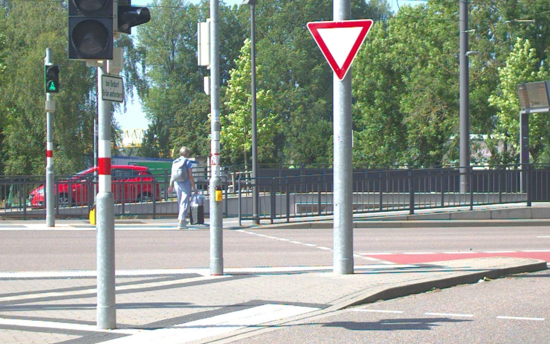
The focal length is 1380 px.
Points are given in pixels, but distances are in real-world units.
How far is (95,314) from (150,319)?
69cm

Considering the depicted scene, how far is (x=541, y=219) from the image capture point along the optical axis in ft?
97.4

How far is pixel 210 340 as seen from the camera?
11.7 meters

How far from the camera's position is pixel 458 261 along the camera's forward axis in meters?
19.2

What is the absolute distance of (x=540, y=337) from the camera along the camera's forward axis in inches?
476

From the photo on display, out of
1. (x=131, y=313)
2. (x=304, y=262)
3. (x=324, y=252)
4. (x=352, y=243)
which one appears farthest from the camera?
(x=352, y=243)

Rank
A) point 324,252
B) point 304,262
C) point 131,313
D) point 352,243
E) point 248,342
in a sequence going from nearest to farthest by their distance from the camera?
1. point 248,342
2. point 131,313
3. point 304,262
4. point 324,252
5. point 352,243

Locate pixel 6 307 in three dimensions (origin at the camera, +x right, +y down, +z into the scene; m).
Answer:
(-2.68, 1.34, 13.80)

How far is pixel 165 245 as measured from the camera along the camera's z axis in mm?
21944

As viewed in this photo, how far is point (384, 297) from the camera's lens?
1484 cm

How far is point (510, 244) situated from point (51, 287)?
979 cm

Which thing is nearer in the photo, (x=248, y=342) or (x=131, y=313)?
(x=248, y=342)

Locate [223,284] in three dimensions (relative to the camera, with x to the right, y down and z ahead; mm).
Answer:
(-591, 1300, 16035)

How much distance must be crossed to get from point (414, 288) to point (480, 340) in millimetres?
3907

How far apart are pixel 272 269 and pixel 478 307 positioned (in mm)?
4375

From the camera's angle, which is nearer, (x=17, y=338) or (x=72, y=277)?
(x=17, y=338)

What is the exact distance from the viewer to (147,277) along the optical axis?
16.9 meters

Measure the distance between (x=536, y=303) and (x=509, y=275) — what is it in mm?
2924

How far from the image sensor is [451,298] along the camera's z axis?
15.3 m

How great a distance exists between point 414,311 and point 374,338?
207 cm

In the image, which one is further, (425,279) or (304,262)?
(304,262)

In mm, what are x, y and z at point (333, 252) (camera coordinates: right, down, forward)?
(899, 1234, 21329)

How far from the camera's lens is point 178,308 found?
1387 centimetres
